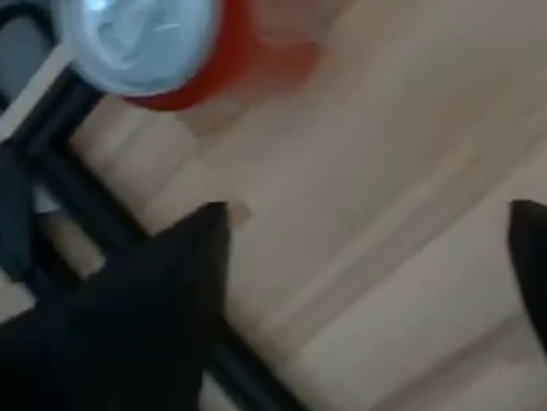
Question: Would the red soda can @ (154, 16) lead if the dark frame rail @ (108, 204) and the red soda can @ (154, 16) got reeled in toward the camera together?
Answer: yes

Question: To get the red soda can @ (154, 16) out of the picture by the longest sideways route, do I slide it right or left?
Answer: right

Question: Of the two sideways gaps around the red soda can @ (154, 16), is the gap to the left border the larger one?
Answer: no

Question: A shout from the camera bounces off each object. Which of the dark frame rail @ (108, 204) or the red soda can @ (154, 16) sends its echo back quicker?
Answer: the red soda can

